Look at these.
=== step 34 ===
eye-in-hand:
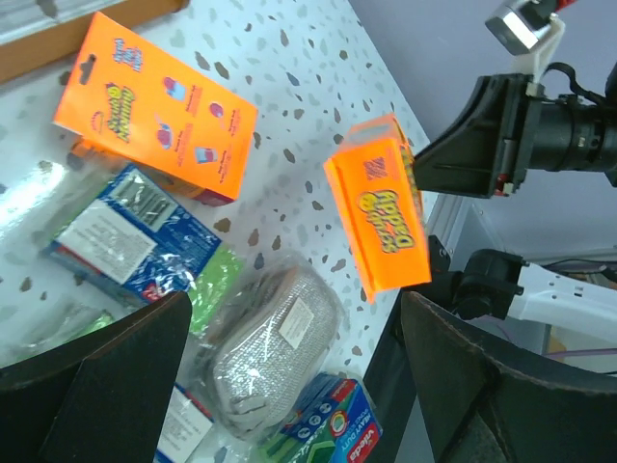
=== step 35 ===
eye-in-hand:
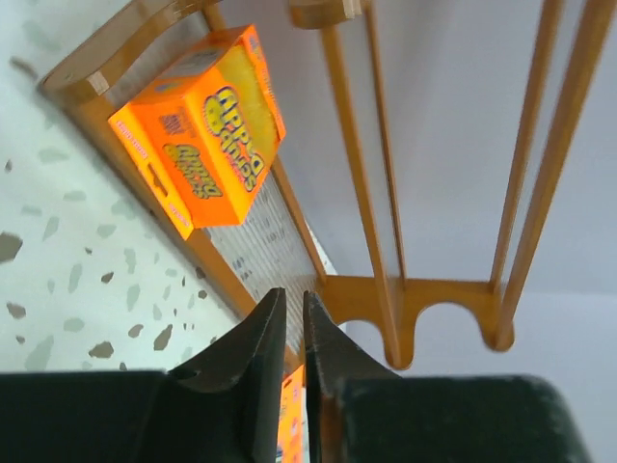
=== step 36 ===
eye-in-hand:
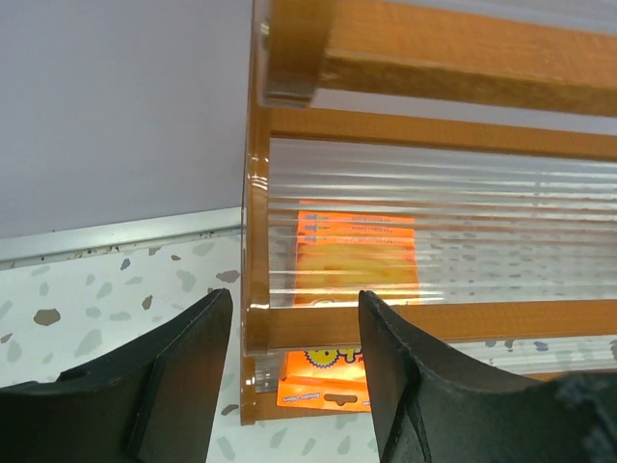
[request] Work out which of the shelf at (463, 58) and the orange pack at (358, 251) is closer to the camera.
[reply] The shelf.
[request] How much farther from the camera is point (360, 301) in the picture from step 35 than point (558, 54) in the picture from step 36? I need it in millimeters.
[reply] 517 millimeters.
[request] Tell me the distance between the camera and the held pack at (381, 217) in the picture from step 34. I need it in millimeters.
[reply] 252 millimeters.
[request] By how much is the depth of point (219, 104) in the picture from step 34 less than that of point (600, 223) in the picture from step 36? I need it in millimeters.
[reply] 98 millimeters.
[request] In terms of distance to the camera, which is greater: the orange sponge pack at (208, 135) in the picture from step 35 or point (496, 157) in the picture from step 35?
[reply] Point (496, 157) in the picture from step 35.
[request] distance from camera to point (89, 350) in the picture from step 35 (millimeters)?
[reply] 234 millimeters.
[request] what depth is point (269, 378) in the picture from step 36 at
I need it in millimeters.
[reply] 290 millimeters.
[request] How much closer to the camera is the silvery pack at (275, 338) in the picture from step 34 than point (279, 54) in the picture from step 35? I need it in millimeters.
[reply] 53 millimeters.
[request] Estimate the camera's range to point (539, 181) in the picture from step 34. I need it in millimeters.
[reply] 698 millimeters.
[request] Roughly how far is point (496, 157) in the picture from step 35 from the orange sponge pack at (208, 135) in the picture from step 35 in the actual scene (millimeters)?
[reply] 370 millimeters.
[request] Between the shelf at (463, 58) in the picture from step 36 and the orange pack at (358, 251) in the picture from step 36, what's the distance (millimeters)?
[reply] 235 millimeters.
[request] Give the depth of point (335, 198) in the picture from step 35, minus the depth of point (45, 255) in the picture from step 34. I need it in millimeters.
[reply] 304 millimeters.
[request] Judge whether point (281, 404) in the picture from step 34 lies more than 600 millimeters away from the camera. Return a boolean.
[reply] False
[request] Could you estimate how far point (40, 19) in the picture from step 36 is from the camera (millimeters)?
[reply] 168 millimeters.
